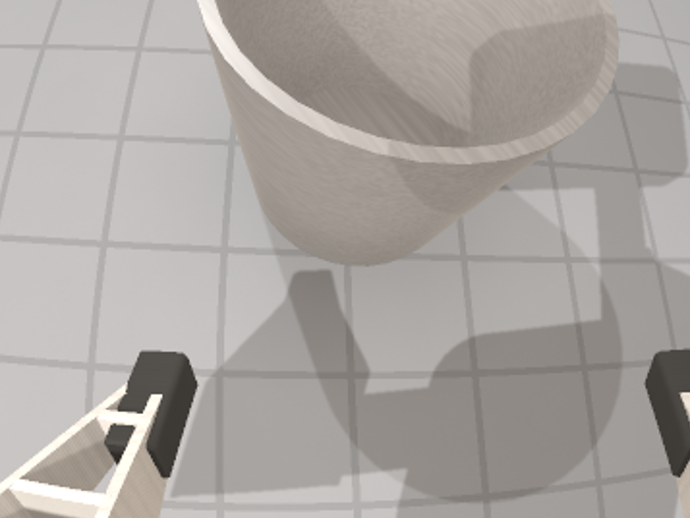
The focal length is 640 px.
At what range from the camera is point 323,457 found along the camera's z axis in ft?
0.508

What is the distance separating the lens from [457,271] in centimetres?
17.8

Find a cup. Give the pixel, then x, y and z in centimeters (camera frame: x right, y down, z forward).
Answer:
[395, 45], at (1.4, -6.1, 17.6)

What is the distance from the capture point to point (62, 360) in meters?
0.154

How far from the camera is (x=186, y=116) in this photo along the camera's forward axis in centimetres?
18.4

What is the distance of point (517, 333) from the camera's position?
0.174m

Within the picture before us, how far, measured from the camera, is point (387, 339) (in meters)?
0.168

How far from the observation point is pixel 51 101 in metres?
0.180

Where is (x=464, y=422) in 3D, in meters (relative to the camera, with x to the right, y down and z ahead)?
(0.031, 0.043, 0.163)

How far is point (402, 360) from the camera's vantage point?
0.167 m
